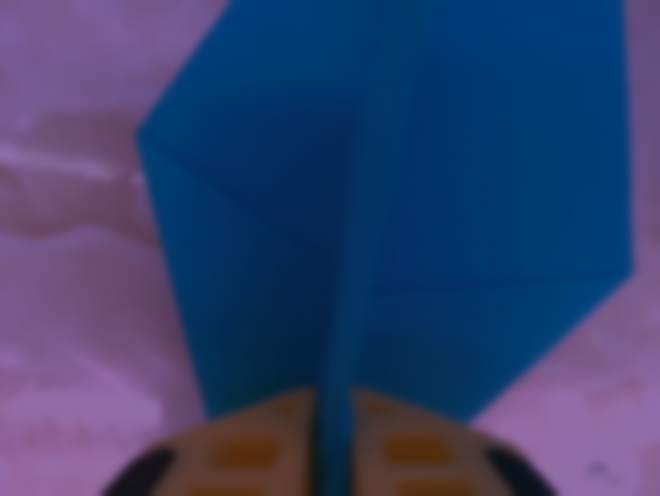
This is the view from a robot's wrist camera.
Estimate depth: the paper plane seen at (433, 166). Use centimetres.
9.7 centimeters.

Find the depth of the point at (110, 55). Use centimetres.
7.7 centimeters.

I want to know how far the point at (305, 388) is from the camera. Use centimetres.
8.9 centimeters.

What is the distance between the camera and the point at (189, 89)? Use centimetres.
8.1 centimeters.

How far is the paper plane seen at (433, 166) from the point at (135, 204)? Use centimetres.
6.7 centimeters.

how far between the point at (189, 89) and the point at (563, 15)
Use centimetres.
8.6 centimeters.

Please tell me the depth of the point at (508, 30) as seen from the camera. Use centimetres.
9.2 centimeters.

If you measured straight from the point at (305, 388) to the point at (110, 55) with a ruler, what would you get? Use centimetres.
7.8 centimeters.

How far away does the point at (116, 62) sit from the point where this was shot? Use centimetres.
7.7 centimeters.

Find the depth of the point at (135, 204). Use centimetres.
8.3 centimeters.

